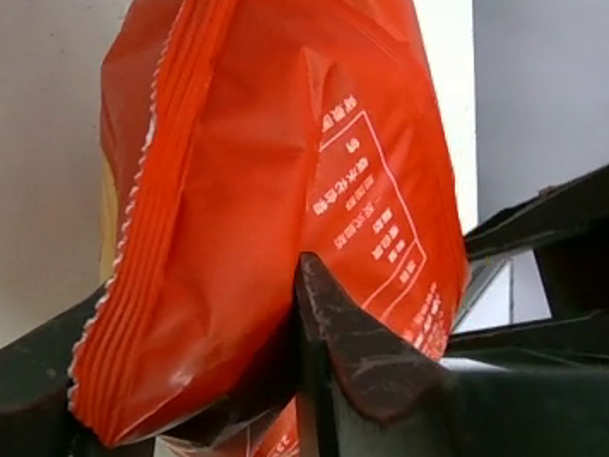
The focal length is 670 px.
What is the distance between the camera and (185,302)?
99 mm

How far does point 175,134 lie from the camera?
0.340ft

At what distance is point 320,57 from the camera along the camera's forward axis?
132mm

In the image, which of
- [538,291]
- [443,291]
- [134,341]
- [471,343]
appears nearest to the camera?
[134,341]

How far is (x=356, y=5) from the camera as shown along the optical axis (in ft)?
0.483

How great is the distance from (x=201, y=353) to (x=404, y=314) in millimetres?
78

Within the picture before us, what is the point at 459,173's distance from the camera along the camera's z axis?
1.867ft

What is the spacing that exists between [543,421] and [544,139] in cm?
62.2

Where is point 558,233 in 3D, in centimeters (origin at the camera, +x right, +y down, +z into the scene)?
(9.5, 0.2, 26.0)

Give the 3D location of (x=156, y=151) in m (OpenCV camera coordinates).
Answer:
(-0.023, -0.012, 0.101)

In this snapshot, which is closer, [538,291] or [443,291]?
[443,291]

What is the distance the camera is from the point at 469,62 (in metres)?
0.545

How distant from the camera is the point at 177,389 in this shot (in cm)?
9.5

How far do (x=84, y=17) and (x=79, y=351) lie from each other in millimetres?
188

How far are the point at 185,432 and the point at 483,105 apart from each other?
57.2 cm

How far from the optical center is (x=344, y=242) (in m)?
0.145

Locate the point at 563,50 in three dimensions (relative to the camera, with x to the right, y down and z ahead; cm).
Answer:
(21.7, -15.0, 57.2)

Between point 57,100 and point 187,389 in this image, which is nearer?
point 187,389

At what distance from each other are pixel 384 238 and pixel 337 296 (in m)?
0.046

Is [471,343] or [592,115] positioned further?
[592,115]

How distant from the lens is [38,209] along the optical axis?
9.36 inches

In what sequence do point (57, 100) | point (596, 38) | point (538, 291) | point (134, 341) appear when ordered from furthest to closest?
point (538, 291)
point (596, 38)
point (57, 100)
point (134, 341)
